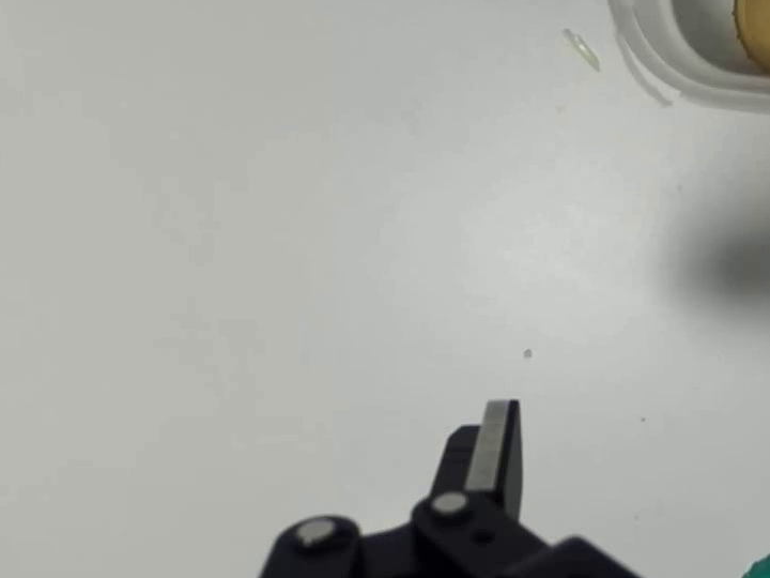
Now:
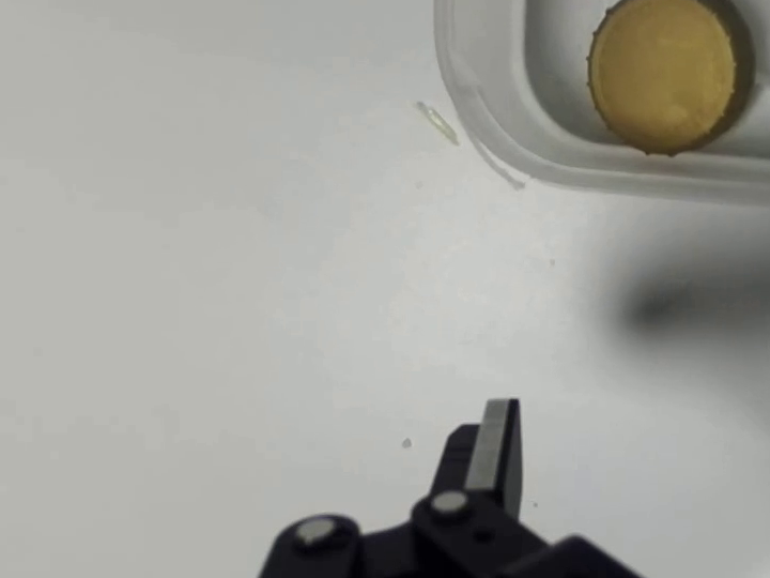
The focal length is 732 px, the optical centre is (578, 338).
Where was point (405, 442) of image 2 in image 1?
[528, 352]
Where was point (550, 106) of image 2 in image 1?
[691, 36]
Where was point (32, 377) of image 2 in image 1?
[203, 273]
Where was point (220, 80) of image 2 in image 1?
[387, 5]
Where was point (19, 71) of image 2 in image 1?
out of view
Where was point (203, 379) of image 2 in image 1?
[351, 283]
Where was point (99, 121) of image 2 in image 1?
[278, 41]
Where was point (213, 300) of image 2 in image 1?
[365, 210]
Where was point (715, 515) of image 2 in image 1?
out of view
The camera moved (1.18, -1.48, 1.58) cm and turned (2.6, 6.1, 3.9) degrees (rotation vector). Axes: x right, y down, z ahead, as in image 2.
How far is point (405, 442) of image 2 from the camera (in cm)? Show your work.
Match in image 1: (528, 352)
Lens distortion: small
With the camera's turn undone = (528, 352) rotated by (-2.6, -6.1, -3.9) degrees = (451, 392)
Shift in y = 392 - 442 = -50 px
Pixels from centre = 392 - 338 = 54 px
Depth = (focal length * move down - pixels from centre * move ahead) / shift = (732 * (-1.48) - 54 * 1.58) / (-50) = (-1083.36 - 85.32) / (-50) = -1168.68 / (-50) = 23.4 cm
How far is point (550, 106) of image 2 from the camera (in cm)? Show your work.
Match in image 1: (691, 36)
Lens distortion: small
With the camera's turn undone = (691, 36) rotated by (-2.6, -6.1, -3.9) degrees = (592, 73)
Shift in x = 592 - 550 = 42 px
Pixels from centre = 592 - 578 = 14 px
Depth = (focal length * move right - pixels from centre * move ahead) / shift = (732 * 1.18 - 14 * 1.58) / 42 = (863.76 - 22.12) / 42 = 841.64 / 42 = 20.0 cm
